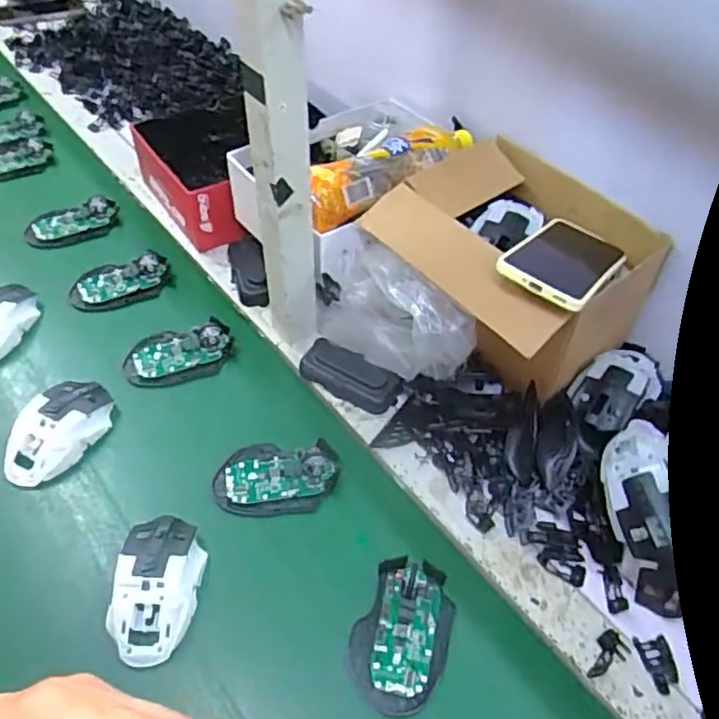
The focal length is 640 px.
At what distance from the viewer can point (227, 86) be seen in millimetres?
1018

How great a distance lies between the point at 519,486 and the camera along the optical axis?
1.948ft

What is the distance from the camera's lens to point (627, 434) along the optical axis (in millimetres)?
562

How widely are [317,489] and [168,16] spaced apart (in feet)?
3.176

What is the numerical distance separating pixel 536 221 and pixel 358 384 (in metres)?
0.240

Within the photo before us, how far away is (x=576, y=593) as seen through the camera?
540mm

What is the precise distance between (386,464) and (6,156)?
723 millimetres

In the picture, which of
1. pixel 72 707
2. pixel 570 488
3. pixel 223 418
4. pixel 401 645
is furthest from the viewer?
pixel 223 418

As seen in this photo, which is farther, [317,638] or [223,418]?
[223,418]

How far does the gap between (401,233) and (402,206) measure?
0.031m

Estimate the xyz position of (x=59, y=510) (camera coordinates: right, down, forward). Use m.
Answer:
(-0.272, 0.137, 0.580)

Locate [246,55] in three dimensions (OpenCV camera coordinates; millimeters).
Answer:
(-87, -234, 494)

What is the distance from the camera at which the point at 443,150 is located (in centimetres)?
66.7

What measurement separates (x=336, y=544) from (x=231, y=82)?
2.567 feet

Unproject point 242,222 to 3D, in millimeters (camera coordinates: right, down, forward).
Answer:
(-139, -164, 763)

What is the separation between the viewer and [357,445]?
0.620m

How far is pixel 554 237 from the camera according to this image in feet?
2.109

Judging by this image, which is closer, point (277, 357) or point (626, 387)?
point (626, 387)

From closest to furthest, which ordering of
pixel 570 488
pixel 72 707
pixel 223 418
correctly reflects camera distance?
pixel 72 707 → pixel 570 488 → pixel 223 418

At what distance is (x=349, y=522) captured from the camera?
22.40 inches

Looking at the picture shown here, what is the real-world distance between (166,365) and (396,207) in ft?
0.962

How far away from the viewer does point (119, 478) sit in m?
0.604

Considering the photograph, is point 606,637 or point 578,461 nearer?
point 606,637
